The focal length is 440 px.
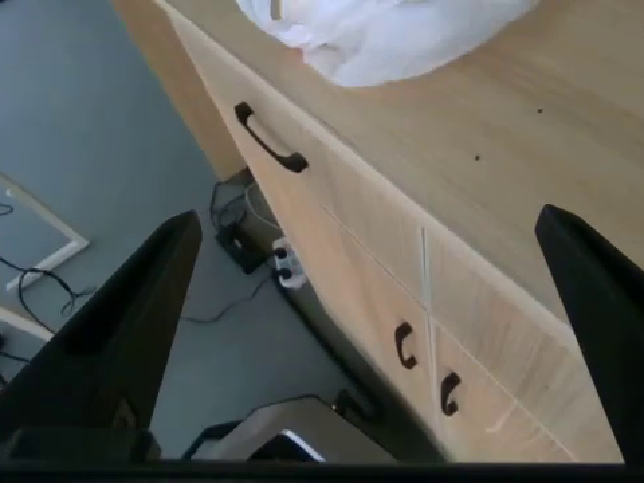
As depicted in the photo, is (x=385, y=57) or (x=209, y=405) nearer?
(x=385, y=57)

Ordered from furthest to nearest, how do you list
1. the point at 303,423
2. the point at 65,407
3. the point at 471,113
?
the point at 303,423
the point at 471,113
the point at 65,407

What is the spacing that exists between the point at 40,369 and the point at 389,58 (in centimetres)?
25.5

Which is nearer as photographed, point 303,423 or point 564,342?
point 564,342

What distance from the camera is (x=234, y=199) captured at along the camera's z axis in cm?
146.9

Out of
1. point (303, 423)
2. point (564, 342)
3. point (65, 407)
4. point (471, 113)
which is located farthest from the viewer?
point (303, 423)

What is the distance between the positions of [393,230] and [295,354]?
0.919m

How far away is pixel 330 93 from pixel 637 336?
286mm

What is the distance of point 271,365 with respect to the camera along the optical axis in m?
1.162

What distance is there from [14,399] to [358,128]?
26.9 cm

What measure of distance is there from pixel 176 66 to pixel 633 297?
1.407m

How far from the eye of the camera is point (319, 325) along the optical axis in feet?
3.917

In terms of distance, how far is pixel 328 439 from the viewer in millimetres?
938

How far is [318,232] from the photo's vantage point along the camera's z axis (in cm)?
53.8

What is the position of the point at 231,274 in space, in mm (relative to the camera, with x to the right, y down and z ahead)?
(-269, 99, 1327)

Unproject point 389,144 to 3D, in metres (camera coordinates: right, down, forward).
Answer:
(0.046, -0.065, 0.293)

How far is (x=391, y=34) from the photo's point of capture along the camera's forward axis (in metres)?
0.255

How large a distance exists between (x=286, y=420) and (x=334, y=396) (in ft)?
0.535

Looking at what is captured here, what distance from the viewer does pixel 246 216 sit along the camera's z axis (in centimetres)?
142.0

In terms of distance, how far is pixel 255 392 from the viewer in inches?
44.59

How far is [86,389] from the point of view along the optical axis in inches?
2.75

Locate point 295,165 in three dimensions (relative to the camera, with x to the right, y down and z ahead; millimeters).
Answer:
(-23, -69, 402)

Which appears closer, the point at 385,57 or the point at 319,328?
the point at 385,57
